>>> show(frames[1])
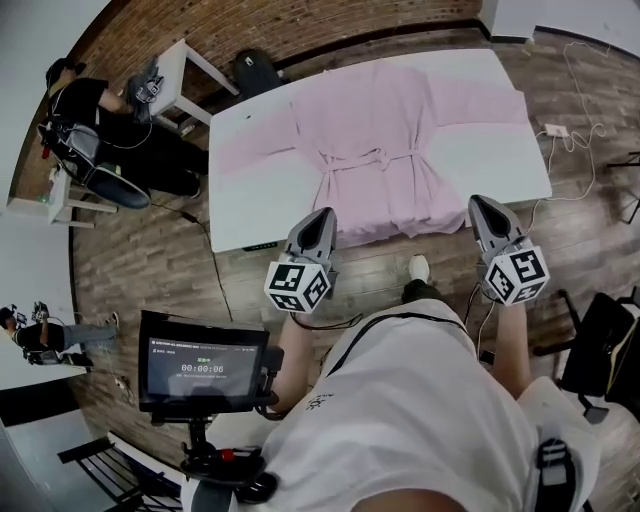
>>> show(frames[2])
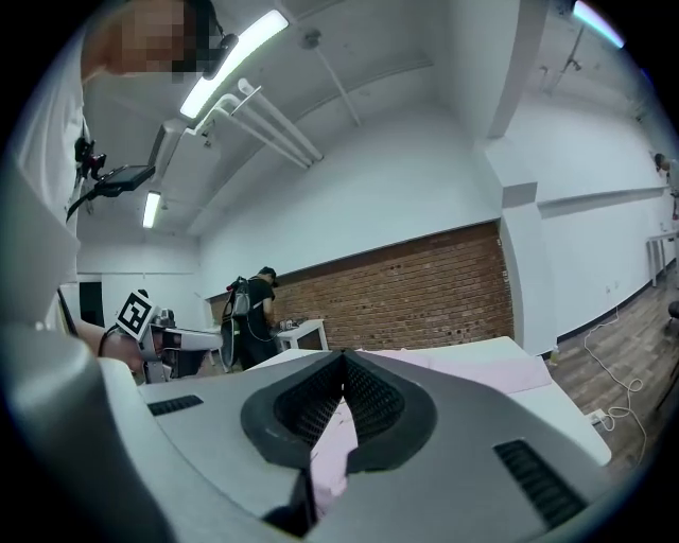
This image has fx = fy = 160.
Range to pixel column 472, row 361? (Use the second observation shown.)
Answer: 0.42m
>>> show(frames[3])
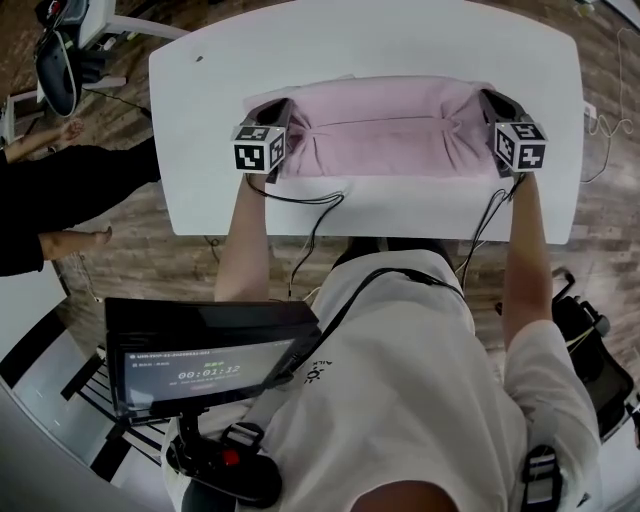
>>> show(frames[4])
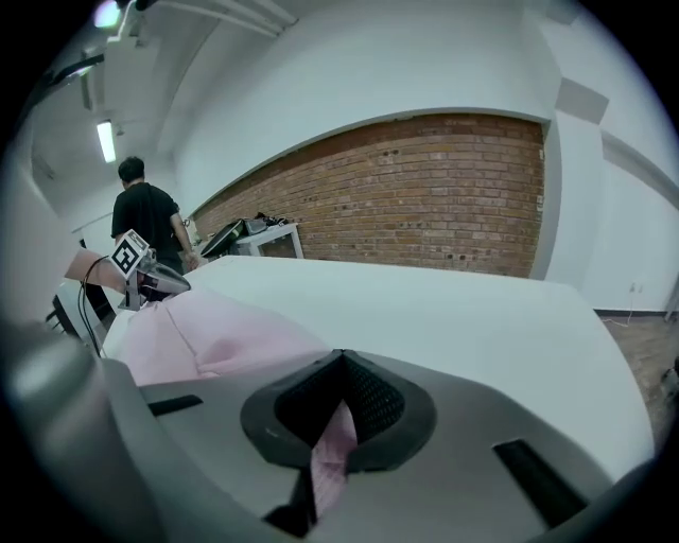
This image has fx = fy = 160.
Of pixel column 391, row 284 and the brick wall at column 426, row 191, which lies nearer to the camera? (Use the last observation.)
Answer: Pixel column 391, row 284
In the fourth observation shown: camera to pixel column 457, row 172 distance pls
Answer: 0.81m
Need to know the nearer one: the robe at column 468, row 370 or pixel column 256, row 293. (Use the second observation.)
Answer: The robe at column 468, row 370
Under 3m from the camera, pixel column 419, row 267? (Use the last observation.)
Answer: Yes
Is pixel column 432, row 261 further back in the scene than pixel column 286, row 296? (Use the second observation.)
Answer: No
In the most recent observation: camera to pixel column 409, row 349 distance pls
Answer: 0.14m
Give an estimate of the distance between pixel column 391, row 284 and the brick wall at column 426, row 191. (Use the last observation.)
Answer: 1.05m
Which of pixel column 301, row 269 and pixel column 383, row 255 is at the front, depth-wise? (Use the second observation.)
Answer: Pixel column 383, row 255
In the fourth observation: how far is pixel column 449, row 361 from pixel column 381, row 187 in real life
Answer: 1.22m
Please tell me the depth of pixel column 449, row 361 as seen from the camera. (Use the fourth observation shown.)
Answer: 0.12m
